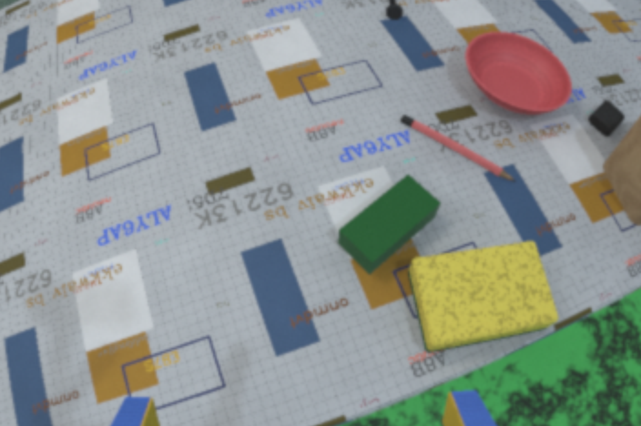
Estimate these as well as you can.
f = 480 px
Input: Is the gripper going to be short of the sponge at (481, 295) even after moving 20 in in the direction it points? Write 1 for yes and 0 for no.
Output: 0
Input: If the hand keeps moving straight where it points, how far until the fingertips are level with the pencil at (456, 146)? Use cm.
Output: About 30.8 cm.
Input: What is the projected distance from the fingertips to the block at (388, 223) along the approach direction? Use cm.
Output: About 23.6 cm.
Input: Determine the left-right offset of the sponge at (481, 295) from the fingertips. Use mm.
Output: 131 mm right.
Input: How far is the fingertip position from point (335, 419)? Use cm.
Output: About 20.9 cm.
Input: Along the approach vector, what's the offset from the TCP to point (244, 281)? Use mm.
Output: About 230 mm.
